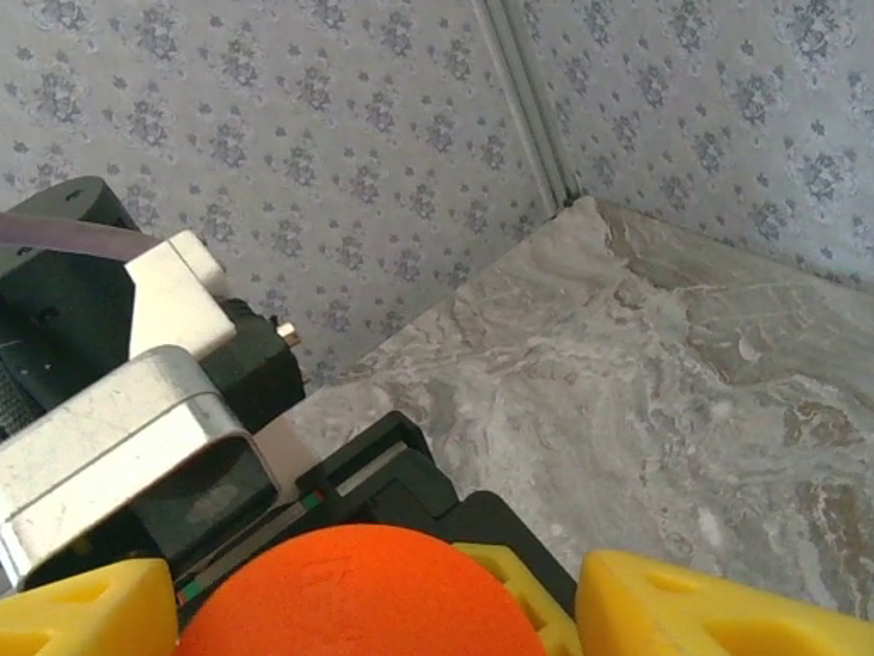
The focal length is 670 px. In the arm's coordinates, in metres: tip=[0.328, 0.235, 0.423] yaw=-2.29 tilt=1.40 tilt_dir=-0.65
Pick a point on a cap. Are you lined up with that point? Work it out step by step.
Cap: pixel (353, 650)
Spot straight below the gripper: (376, 586)
Error right in the picture ~ 0.000 m
Error up in the picture ~ -0.013 m
Picture right, in the arm's axes = (cos(yaw), sin(yaw)) = (cos(-2.29), sin(-2.29)) = (-0.659, -0.752)
Picture up, in the arm's axes = (-sin(yaw), cos(yaw)) = (0.752, -0.659)
Move = error right * picture right + error up * picture up = 0.000 * (-0.659, -0.752) + (-0.013) * (0.752, -0.659) = (-0.010, 0.009) m
New position = tip + move = (0.328, 0.235) + (-0.010, 0.009) = (0.318, 0.244) m
Distance to move = sqrt((-0.010)**2 + 0.009**2) = 0.013 m
Lined up (within 0.02 m)? 0.013 < 0.02, so yes
